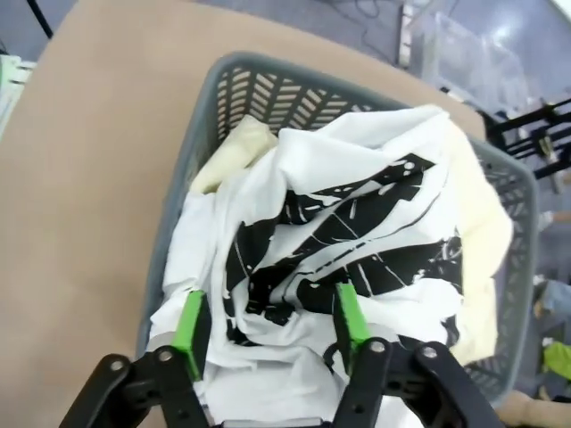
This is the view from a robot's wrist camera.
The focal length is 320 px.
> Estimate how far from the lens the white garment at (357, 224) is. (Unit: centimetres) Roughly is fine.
15
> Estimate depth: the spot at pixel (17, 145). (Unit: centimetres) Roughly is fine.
26
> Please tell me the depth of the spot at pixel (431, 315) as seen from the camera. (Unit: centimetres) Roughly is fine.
16
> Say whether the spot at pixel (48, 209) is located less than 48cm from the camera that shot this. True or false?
true
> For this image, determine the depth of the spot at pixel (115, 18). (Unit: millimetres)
301
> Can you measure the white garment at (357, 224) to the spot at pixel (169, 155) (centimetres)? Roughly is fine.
22
